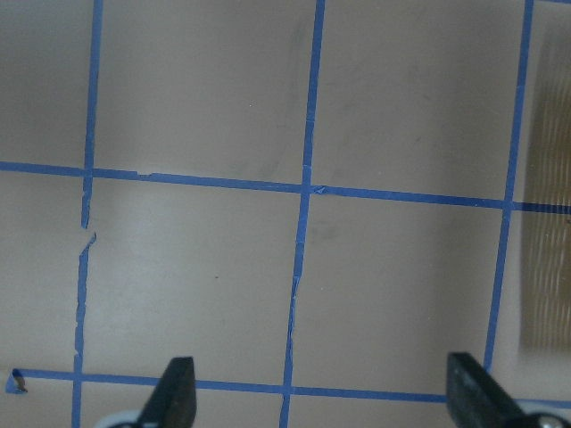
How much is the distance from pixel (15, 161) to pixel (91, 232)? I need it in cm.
11.3 centimeters

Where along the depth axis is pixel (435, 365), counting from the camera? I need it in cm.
49.4 centimeters

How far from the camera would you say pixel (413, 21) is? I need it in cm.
45.6 centimeters

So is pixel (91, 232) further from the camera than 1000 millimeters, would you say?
No

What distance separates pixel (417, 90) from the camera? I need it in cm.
46.3 centimeters

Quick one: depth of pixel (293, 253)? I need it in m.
0.476 meters

